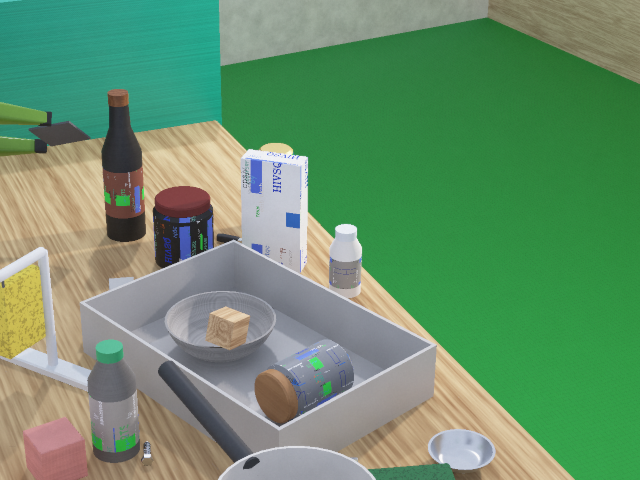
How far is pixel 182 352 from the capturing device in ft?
5.52

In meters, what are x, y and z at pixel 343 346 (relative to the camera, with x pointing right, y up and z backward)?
(0.031, -0.140, -1.698)

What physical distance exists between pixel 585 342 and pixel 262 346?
1.91m

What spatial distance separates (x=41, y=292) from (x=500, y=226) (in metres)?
2.63

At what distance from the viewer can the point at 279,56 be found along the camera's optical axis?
17.869 ft

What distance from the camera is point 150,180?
7.100 feet

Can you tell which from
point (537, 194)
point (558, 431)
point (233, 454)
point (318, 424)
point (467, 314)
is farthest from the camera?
point (537, 194)

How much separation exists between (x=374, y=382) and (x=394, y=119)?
11.121ft

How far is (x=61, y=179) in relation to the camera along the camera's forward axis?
216.3 cm

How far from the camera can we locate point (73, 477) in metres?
1.44

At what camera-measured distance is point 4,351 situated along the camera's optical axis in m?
1.56

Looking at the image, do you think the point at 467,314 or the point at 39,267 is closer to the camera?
the point at 39,267

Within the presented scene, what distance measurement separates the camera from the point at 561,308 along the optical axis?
3.59 meters

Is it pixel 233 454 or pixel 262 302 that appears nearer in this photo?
pixel 233 454

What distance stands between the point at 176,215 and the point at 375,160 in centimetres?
269.9

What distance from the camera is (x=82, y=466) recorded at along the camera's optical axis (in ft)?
4.73

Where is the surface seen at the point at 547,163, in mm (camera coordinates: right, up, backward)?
(792, 266, -4485)
